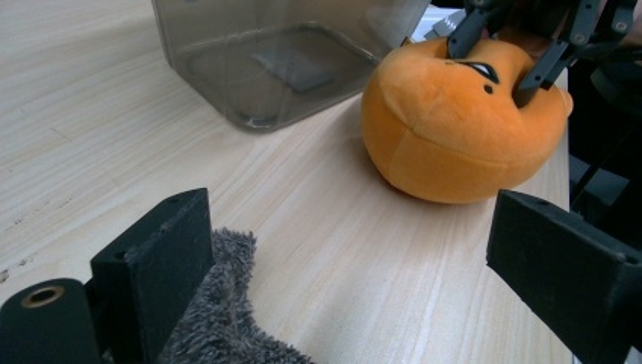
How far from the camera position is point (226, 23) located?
7.43 inches

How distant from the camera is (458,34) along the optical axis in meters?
0.203

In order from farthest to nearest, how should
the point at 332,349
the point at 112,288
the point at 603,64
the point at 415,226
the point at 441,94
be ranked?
the point at 603,64, the point at 415,226, the point at 441,94, the point at 332,349, the point at 112,288

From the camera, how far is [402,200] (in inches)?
9.15

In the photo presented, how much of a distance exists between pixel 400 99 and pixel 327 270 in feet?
0.349

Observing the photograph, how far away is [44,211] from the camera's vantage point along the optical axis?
0.172m

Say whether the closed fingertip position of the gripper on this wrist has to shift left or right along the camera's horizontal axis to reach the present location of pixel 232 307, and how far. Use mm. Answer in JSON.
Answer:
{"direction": "left", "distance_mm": 46}

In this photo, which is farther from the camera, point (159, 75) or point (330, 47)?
point (159, 75)

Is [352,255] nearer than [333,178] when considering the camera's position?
Yes

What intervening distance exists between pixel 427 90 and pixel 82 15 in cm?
31.6

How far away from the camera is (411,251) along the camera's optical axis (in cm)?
20.6

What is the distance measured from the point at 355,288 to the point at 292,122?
0.136 m

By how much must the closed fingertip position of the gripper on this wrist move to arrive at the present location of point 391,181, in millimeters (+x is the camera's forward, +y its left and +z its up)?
(110, -38, 8)

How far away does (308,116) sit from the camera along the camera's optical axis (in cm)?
26.9

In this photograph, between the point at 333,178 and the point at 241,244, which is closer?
the point at 241,244

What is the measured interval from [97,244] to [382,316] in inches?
6.00

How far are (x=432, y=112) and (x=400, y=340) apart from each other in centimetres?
12.2

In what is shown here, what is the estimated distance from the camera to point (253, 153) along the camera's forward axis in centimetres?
23.1

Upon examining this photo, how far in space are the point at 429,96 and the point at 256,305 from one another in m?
0.144

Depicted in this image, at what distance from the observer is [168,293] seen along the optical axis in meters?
0.072

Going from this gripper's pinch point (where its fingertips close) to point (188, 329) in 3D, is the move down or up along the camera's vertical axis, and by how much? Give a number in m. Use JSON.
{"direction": "down", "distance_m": 0.042}

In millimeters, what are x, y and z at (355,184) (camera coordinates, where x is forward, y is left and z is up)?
(233, -24, -1)

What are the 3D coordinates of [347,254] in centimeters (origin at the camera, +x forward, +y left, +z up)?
(19.5, -1.6, -4.2)

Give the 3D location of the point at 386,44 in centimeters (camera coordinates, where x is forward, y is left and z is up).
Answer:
(28.6, -5.7, 12.0)

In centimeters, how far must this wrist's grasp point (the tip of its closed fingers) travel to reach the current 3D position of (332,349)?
8.6

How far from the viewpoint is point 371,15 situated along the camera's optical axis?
0.781 feet

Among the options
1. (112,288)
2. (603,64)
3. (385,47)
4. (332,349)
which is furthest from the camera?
(603,64)
